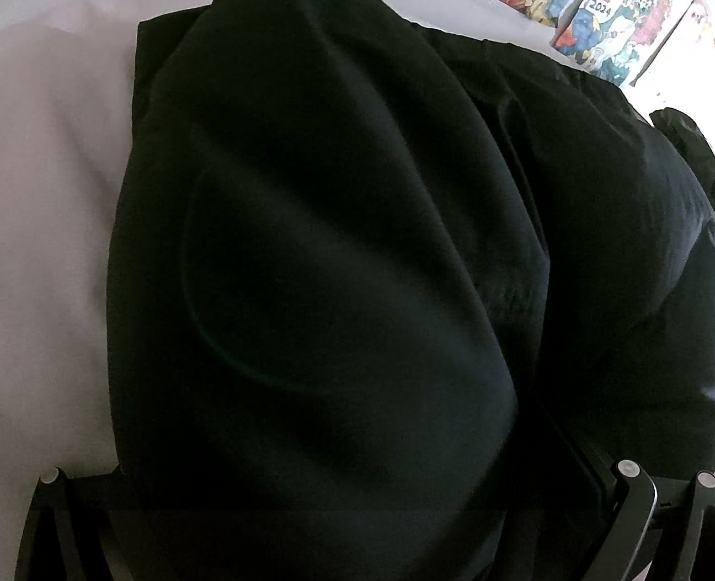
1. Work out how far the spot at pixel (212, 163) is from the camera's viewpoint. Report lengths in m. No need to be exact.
Its depth is about 0.07 metres.
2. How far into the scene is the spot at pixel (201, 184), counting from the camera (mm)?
Depth: 69 millimetres.
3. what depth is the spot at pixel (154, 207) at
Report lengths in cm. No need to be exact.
Roughly 7 centimetres.
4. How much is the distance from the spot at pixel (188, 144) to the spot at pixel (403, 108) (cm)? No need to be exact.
Close to 7 centimetres.
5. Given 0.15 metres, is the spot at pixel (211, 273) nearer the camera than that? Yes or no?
yes
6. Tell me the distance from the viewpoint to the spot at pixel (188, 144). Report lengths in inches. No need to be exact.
3 inches or so.
